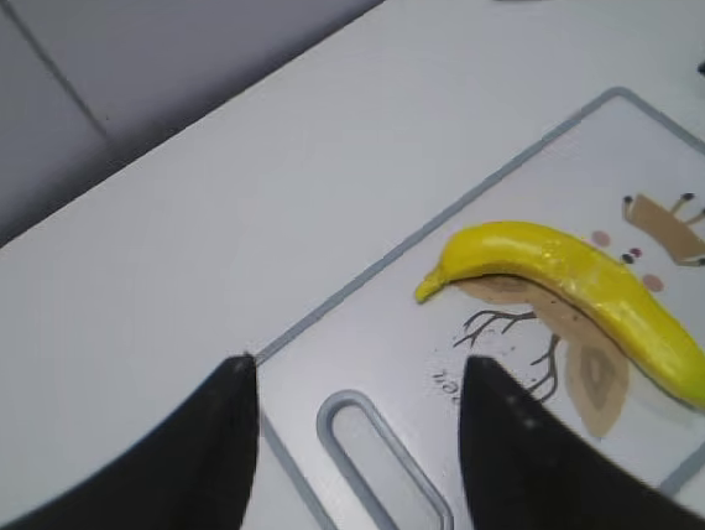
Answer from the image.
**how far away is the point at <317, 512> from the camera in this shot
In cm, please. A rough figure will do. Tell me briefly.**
The depth of the point at <317, 512> is 39 cm.

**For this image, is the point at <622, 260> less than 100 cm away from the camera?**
yes

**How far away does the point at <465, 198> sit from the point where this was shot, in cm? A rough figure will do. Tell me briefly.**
Looking through the camera, the point at <465, 198> is about 45 cm away.

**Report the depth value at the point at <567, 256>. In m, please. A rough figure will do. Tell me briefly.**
The point at <567, 256> has a depth from the camera of 0.38 m.

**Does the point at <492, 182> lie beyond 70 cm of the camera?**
no

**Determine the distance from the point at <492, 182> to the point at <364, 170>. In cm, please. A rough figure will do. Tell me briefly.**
The real-world distance between the point at <492, 182> and the point at <364, 170> is approximately 10 cm.

